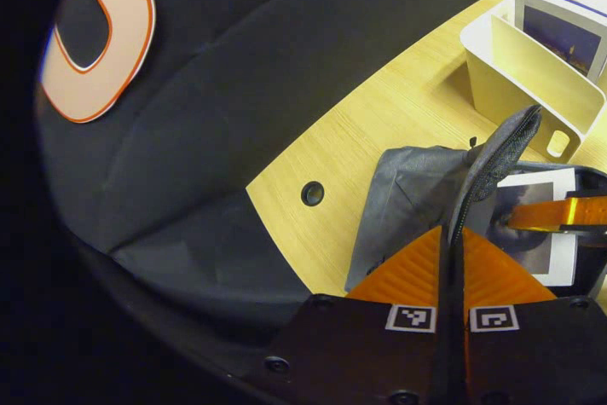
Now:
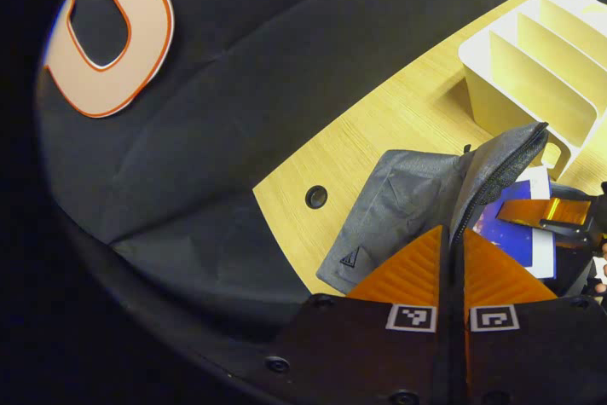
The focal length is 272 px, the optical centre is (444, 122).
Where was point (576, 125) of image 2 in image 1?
[583, 112]
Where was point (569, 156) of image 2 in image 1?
[578, 143]
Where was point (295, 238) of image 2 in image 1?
[292, 237]
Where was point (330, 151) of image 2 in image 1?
[324, 144]
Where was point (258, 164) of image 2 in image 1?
[250, 161]
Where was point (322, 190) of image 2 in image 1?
[318, 186]
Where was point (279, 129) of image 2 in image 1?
[270, 123]
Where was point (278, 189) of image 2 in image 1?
[272, 187]
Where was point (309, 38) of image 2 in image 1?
[300, 26]
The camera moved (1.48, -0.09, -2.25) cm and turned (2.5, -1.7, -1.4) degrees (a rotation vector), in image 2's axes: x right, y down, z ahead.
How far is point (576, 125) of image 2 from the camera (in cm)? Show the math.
Same point in image 1: (583, 112)
Lens distortion: too large to triangulate
Depth by eye ≈ 42.5 cm
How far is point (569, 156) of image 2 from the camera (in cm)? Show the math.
Same point in image 1: (578, 143)
Lens distortion: too large to triangulate
Depth by eye ≈ 34.6 cm
